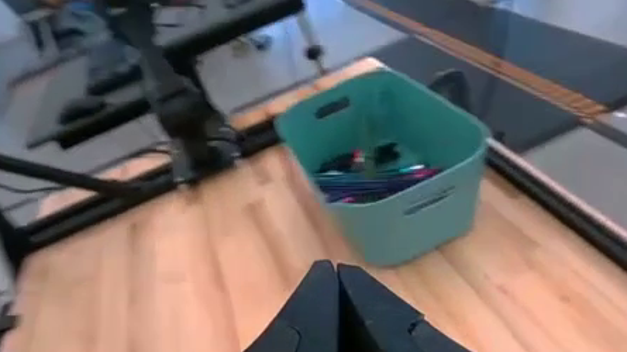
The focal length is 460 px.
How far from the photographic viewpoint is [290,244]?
2.016 ft

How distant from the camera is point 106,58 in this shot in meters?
1.21

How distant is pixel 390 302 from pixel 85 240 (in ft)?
2.60

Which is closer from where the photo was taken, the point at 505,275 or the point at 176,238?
the point at 505,275

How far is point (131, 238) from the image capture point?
0.73m

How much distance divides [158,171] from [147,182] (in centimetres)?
3.8

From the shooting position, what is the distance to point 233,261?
620 mm

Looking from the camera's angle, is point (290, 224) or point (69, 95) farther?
point (69, 95)

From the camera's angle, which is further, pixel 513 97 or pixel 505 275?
pixel 513 97

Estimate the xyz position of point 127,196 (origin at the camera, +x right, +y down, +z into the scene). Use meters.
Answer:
(-0.325, 0.036, 0.787)

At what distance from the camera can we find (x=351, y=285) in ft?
0.30

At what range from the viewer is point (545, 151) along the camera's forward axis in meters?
1.81

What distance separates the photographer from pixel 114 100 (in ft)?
3.41

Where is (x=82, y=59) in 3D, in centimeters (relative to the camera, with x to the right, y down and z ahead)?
(-65.4, -32.9, 128.5)

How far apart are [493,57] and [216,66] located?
1950 millimetres

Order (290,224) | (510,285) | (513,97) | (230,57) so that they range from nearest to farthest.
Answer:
(510,285) → (290,224) → (513,97) → (230,57)

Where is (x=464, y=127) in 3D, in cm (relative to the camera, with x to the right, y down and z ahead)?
(17.2, -5.5, 53.4)

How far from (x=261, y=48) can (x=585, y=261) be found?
3249 millimetres

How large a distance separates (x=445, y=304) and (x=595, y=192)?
1.39m

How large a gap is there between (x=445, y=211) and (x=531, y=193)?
140 millimetres

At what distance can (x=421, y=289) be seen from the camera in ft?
1.65

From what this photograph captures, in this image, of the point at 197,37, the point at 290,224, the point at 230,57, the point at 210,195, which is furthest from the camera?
the point at 230,57

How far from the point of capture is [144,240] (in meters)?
0.71
